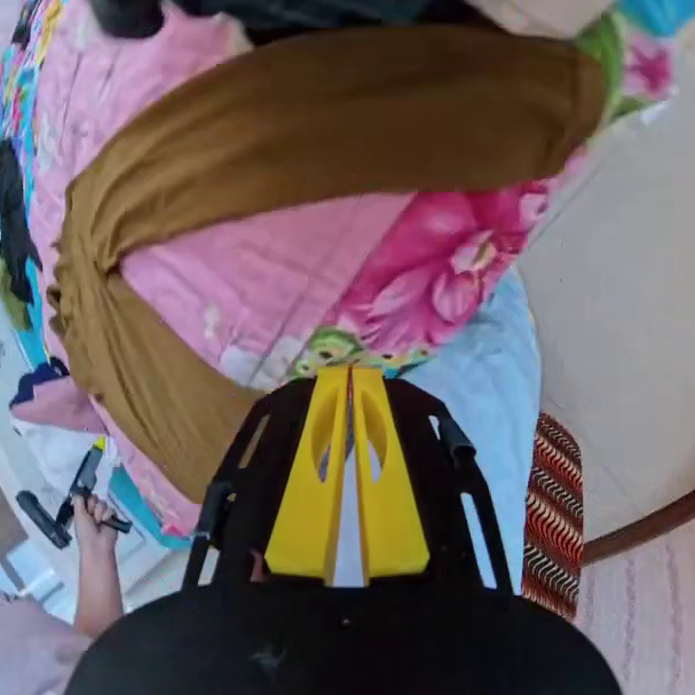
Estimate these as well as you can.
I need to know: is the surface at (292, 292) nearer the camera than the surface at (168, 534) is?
yes
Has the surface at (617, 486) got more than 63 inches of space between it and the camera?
no
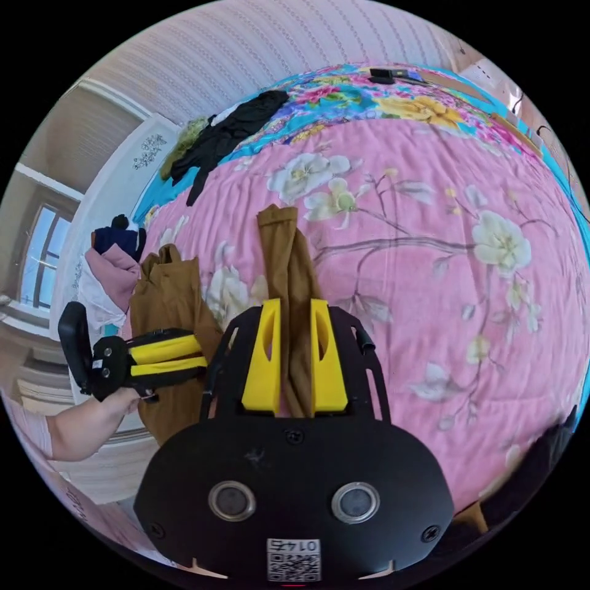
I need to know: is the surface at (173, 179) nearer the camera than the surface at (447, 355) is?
no
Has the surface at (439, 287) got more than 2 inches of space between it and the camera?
yes
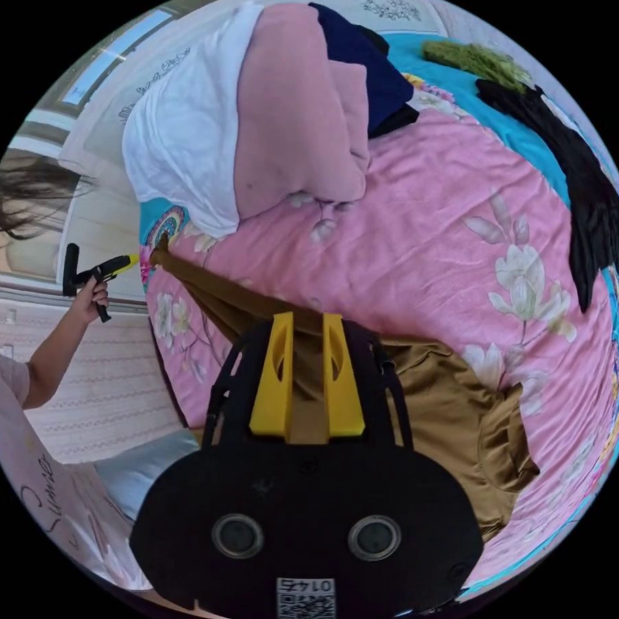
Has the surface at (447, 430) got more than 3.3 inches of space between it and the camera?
yes
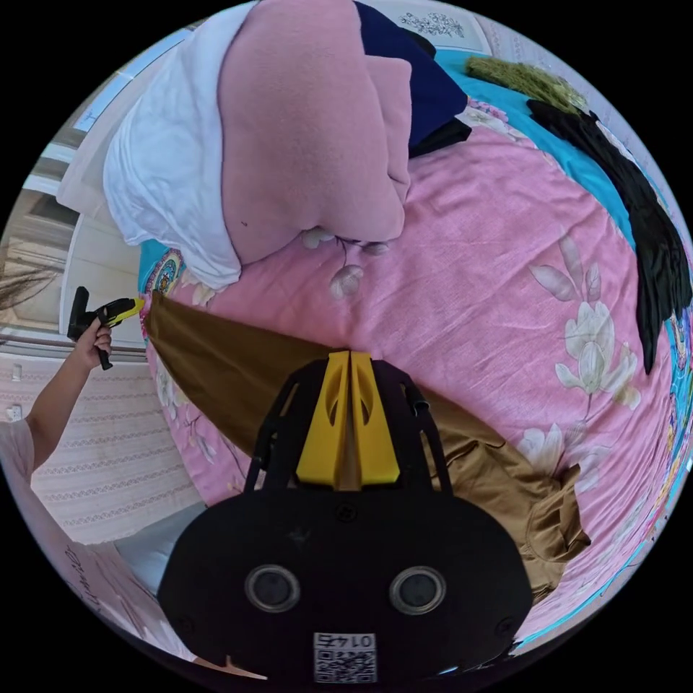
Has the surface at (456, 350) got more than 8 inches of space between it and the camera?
no
